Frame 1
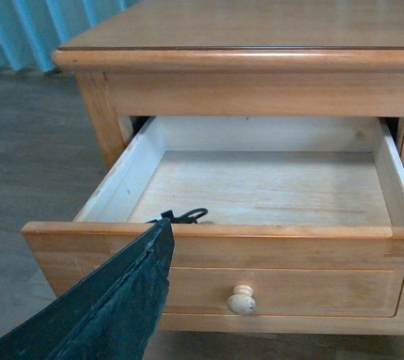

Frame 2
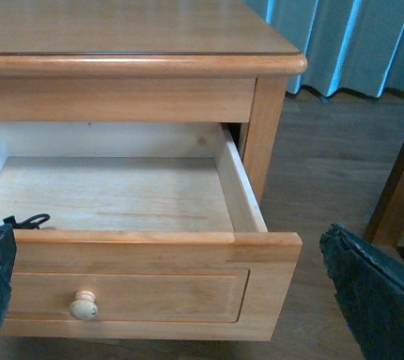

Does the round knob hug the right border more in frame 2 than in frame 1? no
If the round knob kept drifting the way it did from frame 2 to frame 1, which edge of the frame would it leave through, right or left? right
